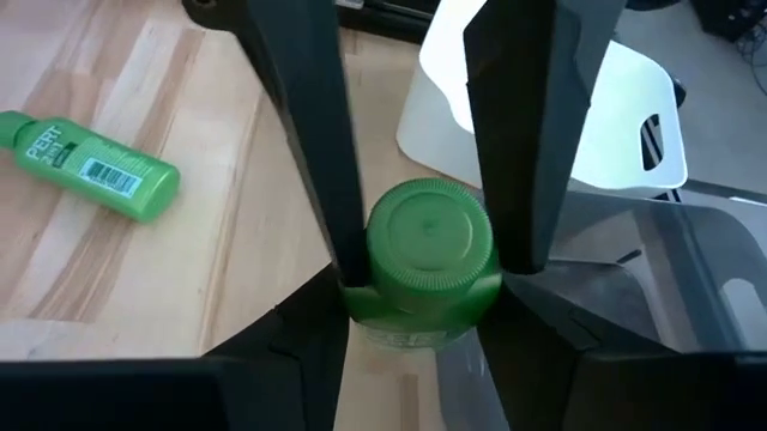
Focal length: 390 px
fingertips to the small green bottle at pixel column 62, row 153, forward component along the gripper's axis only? 11.6 centimetres
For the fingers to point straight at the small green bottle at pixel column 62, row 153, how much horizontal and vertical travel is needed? Left: 18.8 centimetres, up: 1.1 centimetres
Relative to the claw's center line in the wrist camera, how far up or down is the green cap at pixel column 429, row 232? Up: 2.3 centimetres
